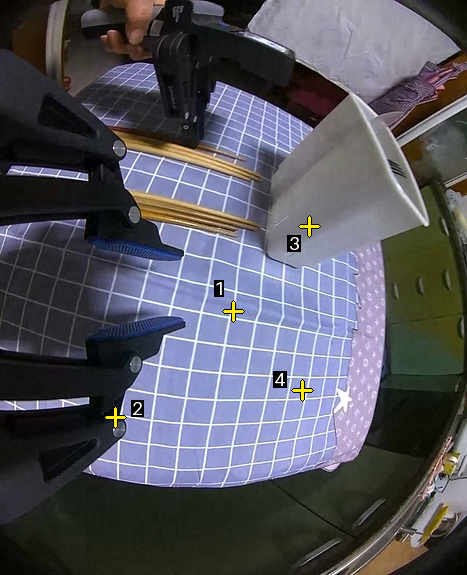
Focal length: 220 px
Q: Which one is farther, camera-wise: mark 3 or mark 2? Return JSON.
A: {"estimate": "mark 3"}
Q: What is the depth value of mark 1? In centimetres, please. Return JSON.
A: {"estimate_cm": 20.7}
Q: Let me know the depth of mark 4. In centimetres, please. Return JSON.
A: {"estimate_cm": 22.0}
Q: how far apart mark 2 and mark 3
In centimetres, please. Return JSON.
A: {"estimate_cm": 17.9}
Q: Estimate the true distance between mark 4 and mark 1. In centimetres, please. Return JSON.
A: {"estimate_cm": 12.3}
